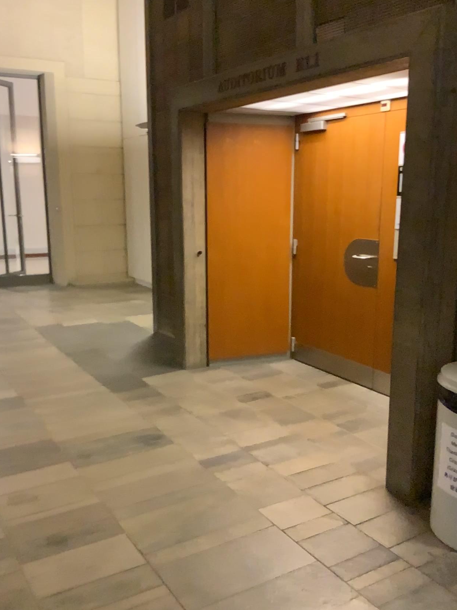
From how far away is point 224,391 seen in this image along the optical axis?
14.6ft

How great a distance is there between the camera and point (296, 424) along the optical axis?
12.7 feet

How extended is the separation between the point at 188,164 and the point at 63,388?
2003 mm

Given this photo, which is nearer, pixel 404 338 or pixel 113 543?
pixel 113 543

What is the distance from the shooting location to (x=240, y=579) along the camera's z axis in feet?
7.57

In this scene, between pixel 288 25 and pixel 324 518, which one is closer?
pixel 324 518

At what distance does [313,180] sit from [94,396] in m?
2.46

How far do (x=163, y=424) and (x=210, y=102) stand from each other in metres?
2.29

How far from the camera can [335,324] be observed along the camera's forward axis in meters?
4.85

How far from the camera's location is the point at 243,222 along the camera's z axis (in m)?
4.97

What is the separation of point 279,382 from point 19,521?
241 cm

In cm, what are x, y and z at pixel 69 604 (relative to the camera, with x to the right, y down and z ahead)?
(-58, 109, 218)

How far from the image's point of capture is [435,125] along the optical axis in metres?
2.64

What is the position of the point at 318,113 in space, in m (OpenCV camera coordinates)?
(0.70, -1.49, 4.59)

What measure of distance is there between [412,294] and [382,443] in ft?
3.78

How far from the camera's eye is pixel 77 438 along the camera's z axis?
360cm

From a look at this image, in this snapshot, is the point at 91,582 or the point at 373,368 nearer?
the point at 91,582

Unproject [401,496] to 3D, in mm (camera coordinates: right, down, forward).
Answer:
(845, 934, 2893)

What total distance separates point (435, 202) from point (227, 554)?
5.90 ft

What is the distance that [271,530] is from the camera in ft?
8.68

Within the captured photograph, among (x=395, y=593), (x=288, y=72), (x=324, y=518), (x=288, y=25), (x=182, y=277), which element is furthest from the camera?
(x=182, y=277)

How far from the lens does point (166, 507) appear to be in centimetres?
283

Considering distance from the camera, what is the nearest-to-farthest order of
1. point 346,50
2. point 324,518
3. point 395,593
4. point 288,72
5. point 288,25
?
point 395,593 → point 324,518 → point 346,50 → point 288,72 → point 288,25
